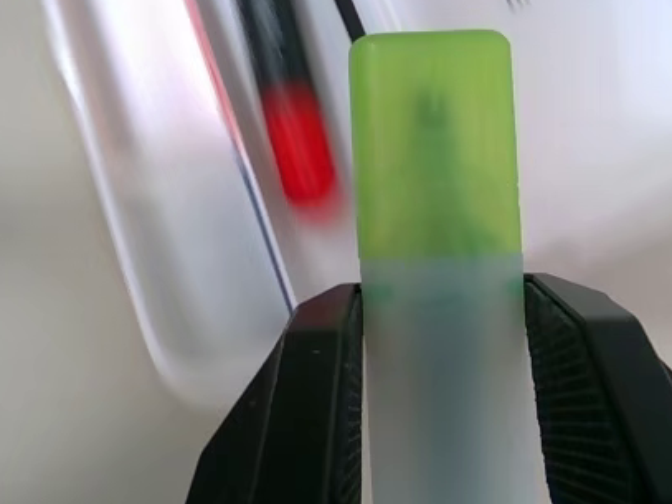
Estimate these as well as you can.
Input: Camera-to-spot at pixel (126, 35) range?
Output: About 0.211 meters
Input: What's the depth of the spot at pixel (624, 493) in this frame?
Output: About 0.059 meters
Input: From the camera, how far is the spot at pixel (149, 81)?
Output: About 0.208 meters
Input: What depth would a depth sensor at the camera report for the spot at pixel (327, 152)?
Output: About 0.201 meters
